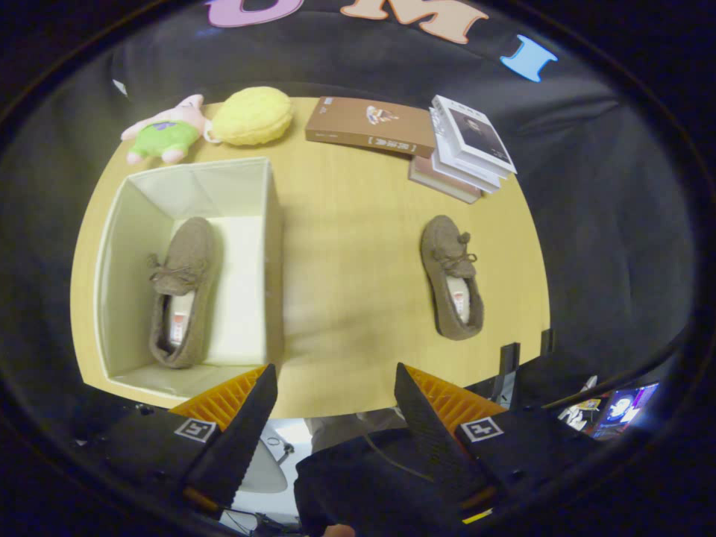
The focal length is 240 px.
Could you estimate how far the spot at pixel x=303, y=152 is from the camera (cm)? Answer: 42.9
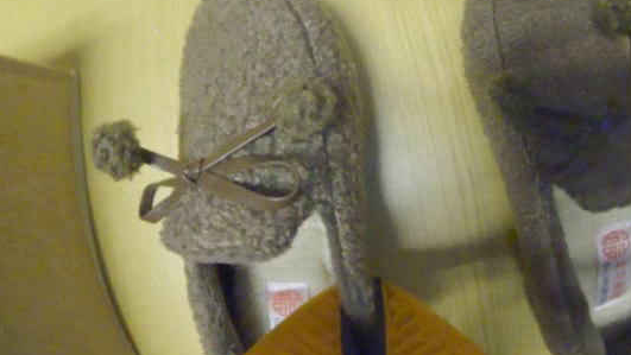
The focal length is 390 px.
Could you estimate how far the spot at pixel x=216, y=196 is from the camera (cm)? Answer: 13.4
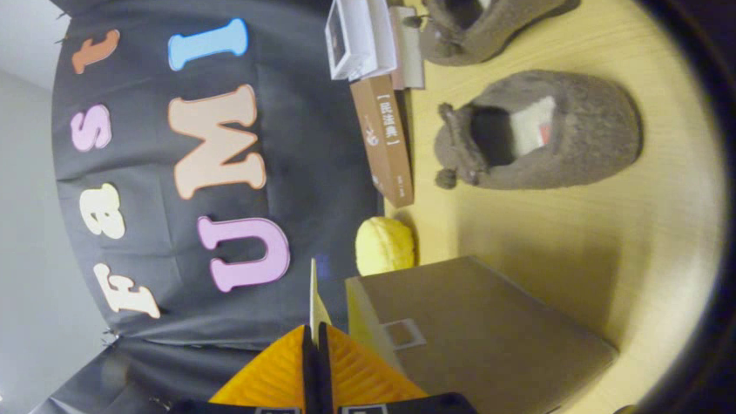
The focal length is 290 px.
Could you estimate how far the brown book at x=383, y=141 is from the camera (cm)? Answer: 50.2
